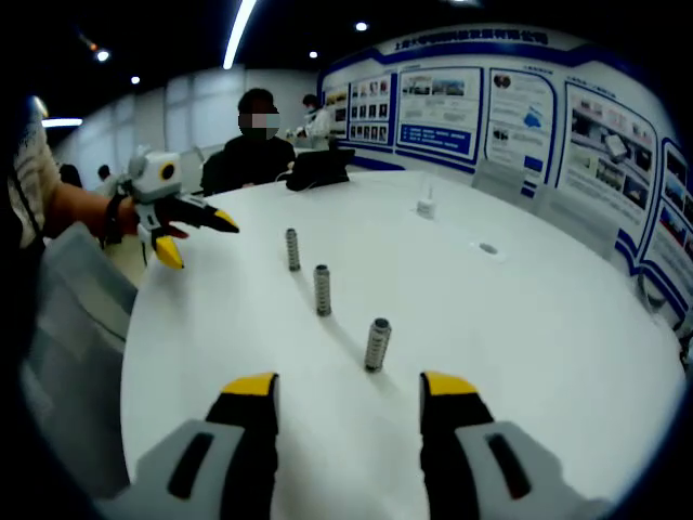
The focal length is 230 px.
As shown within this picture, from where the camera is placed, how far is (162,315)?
20.7cm

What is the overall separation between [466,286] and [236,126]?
4686 millimetres

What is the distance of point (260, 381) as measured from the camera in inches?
3.56

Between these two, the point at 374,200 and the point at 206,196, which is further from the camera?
the point at 206,196

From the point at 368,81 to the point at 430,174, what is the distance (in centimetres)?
272.3

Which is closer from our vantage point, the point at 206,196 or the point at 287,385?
the point at 287,385

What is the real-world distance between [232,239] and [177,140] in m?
4.475

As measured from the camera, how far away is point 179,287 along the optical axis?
0.835 ft

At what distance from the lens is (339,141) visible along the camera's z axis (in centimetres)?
366.9

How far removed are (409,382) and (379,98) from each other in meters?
3.439

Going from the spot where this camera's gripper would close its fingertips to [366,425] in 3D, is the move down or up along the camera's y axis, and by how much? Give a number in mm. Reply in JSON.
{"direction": "down", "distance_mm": 54}

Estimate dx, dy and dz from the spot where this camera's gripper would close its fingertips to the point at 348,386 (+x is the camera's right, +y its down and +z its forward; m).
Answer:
(-0.006, 0.034, 0.043)

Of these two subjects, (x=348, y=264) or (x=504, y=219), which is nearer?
(x=348, y=264)

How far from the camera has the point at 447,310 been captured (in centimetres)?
24.6

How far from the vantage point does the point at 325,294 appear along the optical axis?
0.219 m

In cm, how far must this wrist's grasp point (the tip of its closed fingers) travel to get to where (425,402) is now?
5.1

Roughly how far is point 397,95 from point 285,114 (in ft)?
8.356

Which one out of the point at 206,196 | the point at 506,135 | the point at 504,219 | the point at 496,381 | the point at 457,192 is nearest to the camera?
the point at 496,381

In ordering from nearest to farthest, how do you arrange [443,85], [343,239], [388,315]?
[388,315]
[343,239]
[443,85]

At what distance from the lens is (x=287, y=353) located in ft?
0.629

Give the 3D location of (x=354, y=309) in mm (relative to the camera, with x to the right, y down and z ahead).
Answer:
(4, 44, 245)

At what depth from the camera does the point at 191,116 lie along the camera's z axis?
270.4 centimetres

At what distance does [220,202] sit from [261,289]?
483 mm

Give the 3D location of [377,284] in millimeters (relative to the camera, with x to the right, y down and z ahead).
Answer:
(33, 20, 284)

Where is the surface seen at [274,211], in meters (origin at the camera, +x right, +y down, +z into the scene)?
(-0.177, -0.131, 0.498)

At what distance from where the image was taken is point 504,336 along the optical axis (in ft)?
0.684

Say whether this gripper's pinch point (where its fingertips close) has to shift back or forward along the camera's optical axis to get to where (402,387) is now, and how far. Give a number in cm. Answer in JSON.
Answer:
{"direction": "forward", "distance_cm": 4.2}
